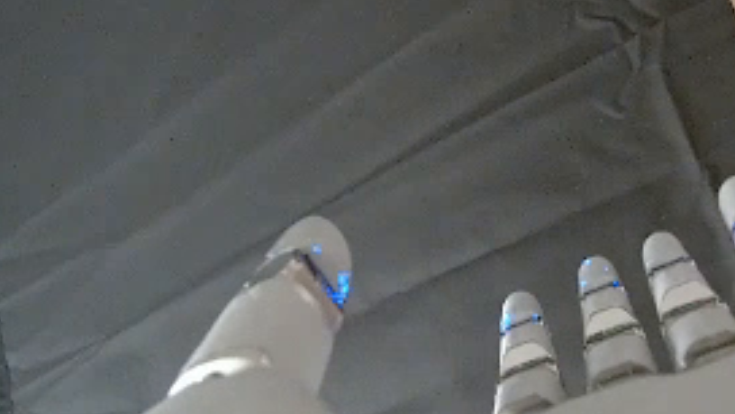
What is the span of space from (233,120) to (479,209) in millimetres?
278

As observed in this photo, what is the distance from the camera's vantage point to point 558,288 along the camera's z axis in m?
0.484

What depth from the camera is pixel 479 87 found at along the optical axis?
53.8 cm

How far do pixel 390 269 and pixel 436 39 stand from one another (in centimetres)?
20.0

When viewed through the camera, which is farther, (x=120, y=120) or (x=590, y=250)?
(x=120, y=120)

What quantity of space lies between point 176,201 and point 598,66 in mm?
446

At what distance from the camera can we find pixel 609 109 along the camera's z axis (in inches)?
18.83

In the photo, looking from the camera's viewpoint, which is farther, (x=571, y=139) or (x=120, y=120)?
(x=120, y=120)

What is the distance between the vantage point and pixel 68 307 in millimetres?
750

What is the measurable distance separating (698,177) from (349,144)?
32.0 cm

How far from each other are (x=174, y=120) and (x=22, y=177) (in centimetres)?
21.7

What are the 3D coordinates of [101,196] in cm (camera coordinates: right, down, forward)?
(-27.0, -0.9, 74.6)

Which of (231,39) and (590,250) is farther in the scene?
(231,39)

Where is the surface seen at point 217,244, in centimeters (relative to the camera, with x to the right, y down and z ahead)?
(-13.9, 3.6, 66.1)

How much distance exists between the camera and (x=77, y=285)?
747 millimetres

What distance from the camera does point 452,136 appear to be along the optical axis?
547 millimetres

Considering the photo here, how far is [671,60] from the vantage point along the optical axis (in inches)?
17.99

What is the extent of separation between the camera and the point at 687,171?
0.442m

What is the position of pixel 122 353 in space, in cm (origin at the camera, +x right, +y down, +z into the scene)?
(-23.9, 14.0, 70.5)

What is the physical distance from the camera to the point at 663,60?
0.460m

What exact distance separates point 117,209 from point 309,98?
250 millimetres
